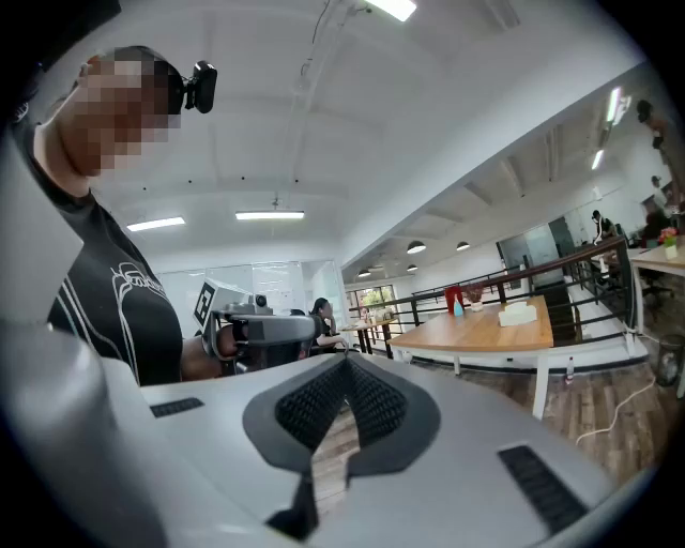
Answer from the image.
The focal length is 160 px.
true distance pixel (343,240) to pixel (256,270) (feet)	7.8
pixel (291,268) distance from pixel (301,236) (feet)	3.2
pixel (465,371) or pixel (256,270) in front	pixel (465,371)
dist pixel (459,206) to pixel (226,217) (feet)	23.9
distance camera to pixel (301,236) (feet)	14.1
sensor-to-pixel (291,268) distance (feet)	13.0
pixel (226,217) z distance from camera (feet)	11.3
